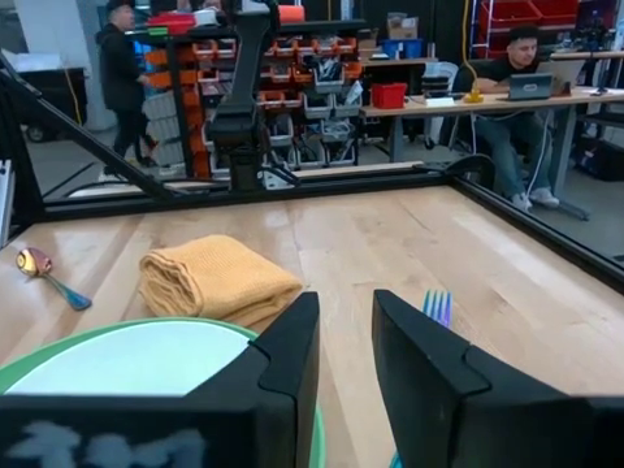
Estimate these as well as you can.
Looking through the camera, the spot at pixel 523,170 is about 120.4in away.
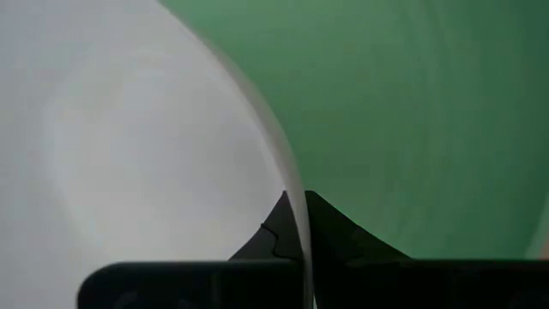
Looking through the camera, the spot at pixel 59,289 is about 5.0in away.
